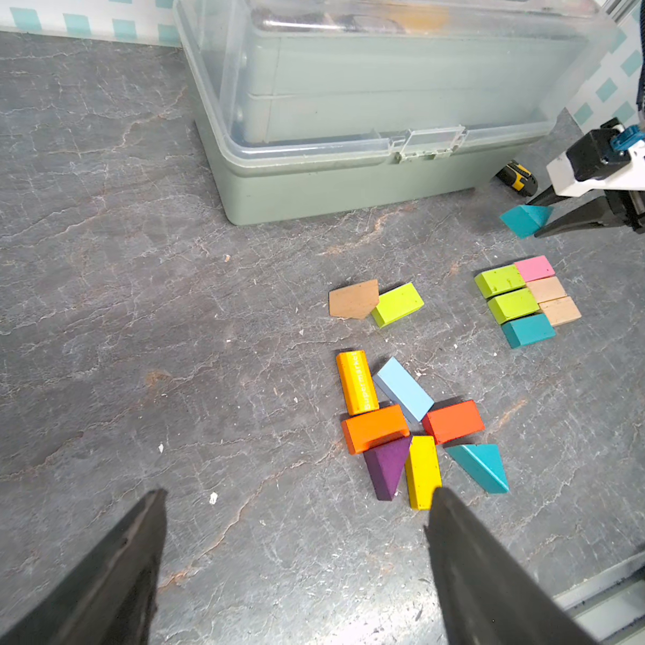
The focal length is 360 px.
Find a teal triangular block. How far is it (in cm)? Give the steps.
Position in the image: (480, 460)
Edge pixels: (470, 476), (498, 447)
Apparent size = sqrt((498 - 470)^2 + (476 - 447)^2) = 40 px
Physical size: about 3.7 cm
Distance = focal length * physical size / apparent size = 360 * 3.7 / 40 = 33.3 cm
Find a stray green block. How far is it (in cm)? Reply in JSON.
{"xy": [401, 301], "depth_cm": 40.9}
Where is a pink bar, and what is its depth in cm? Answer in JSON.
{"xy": [534, 267], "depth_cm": 48.8}
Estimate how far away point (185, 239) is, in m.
0.394
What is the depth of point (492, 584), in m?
0.066
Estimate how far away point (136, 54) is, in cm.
49.1
